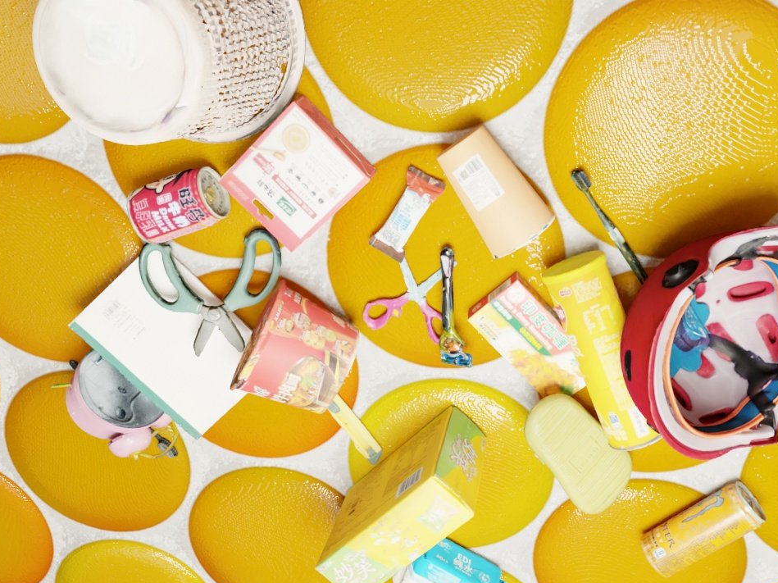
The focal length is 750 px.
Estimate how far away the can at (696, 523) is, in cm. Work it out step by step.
Opposite edges: (648, 563), (756, 498)
True size ≈ 15.6 cm
Size in the image = √((756 − 648)² + (563 − 498)²) = 126 px
Distance from the camera = focal length × true size ÷ size in the image = 750 × 15.6 ÷ 126 = 92.9 cm
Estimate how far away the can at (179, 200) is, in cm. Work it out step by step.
Opposite edges: (131, 224), (227, 191)
True size ≈ 11.3 cm
Size in the image = √((227 − 131)² + (224 − 191)²) = 102 px
Distance from the camera = focal length × true size ÷ size in the image = 750 × 11.3 ÷ 102 = 83.1 cm
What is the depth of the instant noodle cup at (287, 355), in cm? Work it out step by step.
Opposite edges: (322, 306), (274, 401)
True size ≈ 12.3 cm
Size in the image = √((322 − 274)² + (401 − 306)²) = 106 px
Distance from the camera = focal length × true size ÷ size in the image = 750 × 12.3 ÷ 106 = 87.0 cm
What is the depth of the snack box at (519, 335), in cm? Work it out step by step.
Opposite edges: (490, 293), (575, 392)
True size ≈ 15.3 cm
Size in the image = √((575 − 490)² + (392 − 293)²) = 130 px
Distance from the camera = focal length × true size ÷ size in the image = 750 × 15.3 ÷ 130 = 88.3 cm
